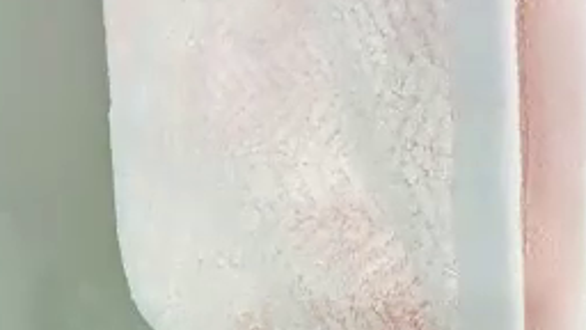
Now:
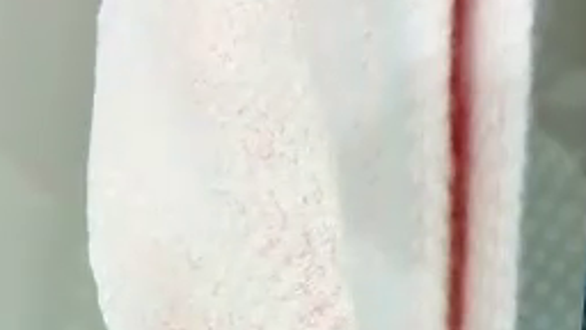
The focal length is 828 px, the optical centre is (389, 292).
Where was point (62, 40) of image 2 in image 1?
[44, 114]
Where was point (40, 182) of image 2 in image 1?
[24, 244]
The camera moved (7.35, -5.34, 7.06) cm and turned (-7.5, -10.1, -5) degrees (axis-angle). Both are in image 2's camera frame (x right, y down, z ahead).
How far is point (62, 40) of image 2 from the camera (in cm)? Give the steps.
Match in image 1: (44, 114)
Lens distortion: too large to triangulate
Depth by eye ~ 47.2 cm
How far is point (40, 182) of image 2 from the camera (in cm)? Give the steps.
Match in image 1: (24, 244)
Lens distortion: too large to triangulate
Depth by eye ~ 49.4 cm
